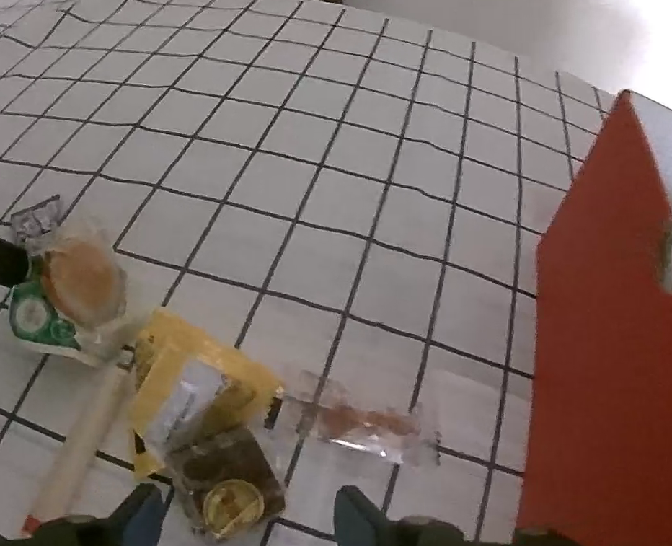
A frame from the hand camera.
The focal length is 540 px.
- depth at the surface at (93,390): 8 inches
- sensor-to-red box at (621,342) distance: 6 inches
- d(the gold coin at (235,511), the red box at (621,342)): 5 inches
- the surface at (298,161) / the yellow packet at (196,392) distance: 7 inches
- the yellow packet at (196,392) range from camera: 7 inches
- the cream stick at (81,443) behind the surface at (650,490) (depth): 3 inches
